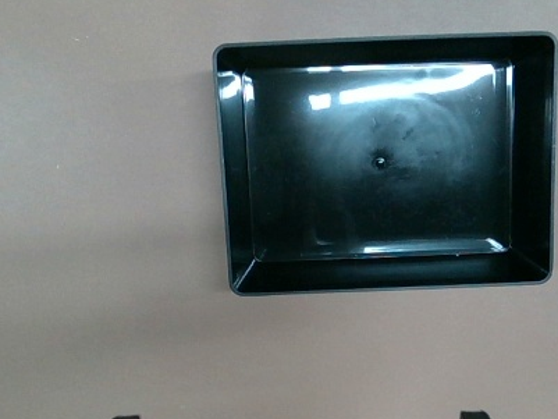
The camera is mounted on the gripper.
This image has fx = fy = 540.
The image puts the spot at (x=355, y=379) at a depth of 0.633 m.
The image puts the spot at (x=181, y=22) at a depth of 0.601 m.
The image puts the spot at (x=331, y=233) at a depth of 0.615 m.
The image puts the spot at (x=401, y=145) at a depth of 0.594 m.
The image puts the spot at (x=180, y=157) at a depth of 0.621 m.
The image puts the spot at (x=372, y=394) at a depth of 0.634 m.
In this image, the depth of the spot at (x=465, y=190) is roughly 0.593 m.
